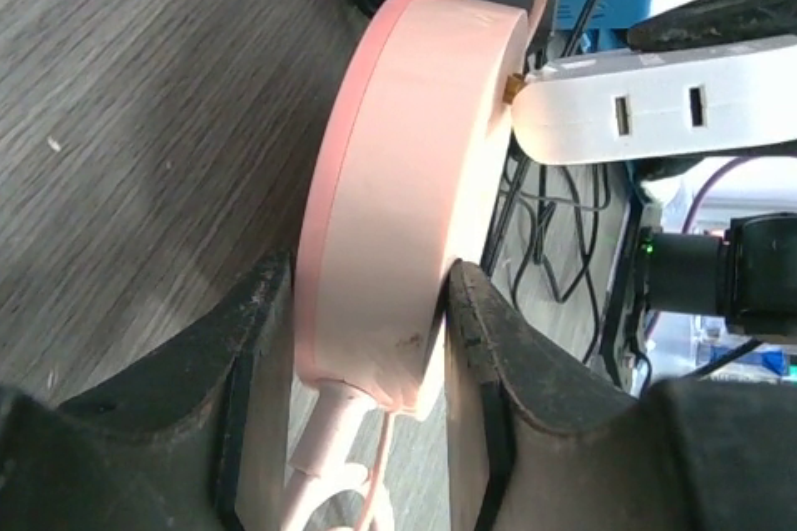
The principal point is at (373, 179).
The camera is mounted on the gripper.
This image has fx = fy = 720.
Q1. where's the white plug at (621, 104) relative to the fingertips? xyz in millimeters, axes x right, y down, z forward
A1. (48, -32, -18)

